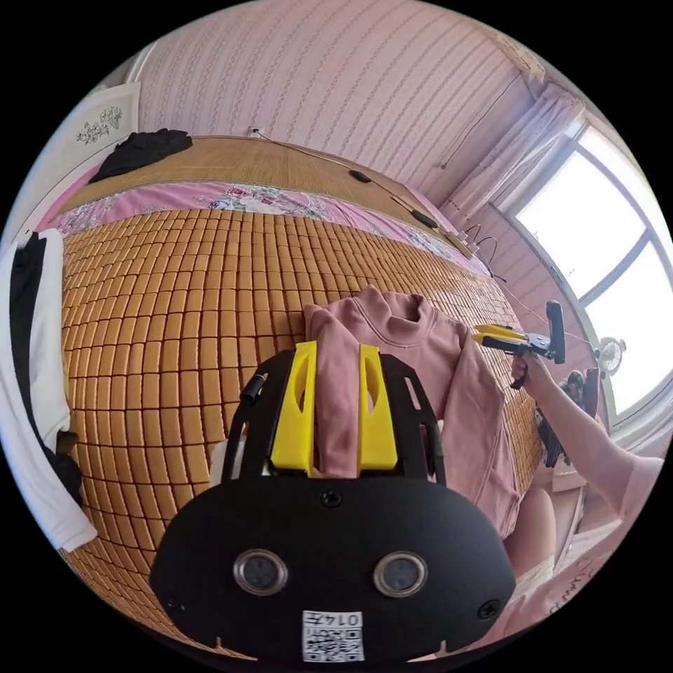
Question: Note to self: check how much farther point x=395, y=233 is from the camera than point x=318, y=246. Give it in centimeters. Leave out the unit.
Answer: 20.1

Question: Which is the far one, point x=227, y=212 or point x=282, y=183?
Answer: point x=282, y=183

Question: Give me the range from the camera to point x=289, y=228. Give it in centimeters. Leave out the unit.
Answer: 36.6

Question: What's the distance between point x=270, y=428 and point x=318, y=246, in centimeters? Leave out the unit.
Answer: 37.8

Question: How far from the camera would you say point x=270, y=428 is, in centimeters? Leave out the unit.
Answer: 6.9

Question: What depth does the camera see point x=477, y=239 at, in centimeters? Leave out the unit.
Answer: 136.5

